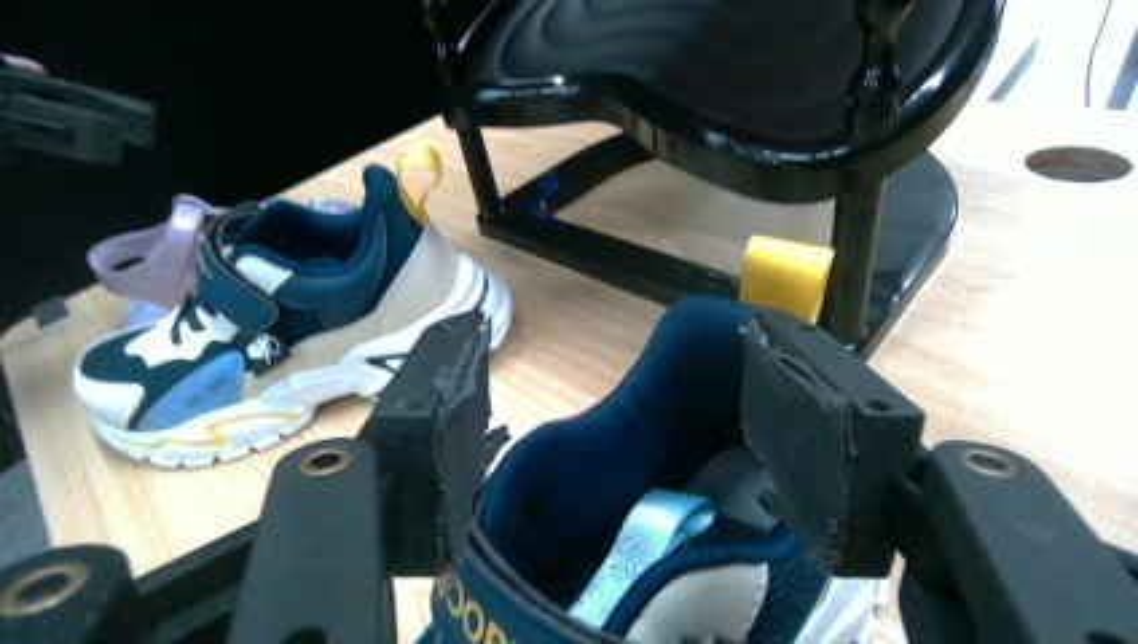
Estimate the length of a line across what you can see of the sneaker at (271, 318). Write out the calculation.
True span ≈ 19.6 cm
Edge pixels: (80, 404), (445, 241)
Span in the image = √((445 − 80)² + (404 − 241)²) = 400 px
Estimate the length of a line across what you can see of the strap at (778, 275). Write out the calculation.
True span ≈ 2.0 cm
Edge pixels: (742, 268), (826, 286)
Span in the image = √((826 − 742)² + (286 − 268)²) = 86 px
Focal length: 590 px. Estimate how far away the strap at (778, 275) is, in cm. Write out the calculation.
Depth = focal length × true span ÷ span in the image = 590 × 2.0 ÷ 86 = 13.7 cm
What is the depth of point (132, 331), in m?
0.31
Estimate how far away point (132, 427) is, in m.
0.28
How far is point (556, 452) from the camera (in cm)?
14.6
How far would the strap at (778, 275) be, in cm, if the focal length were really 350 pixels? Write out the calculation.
Depth = focal length × true span ÷ span in the image = 350 × 2.0 ÷ 86 = 8.1 cm
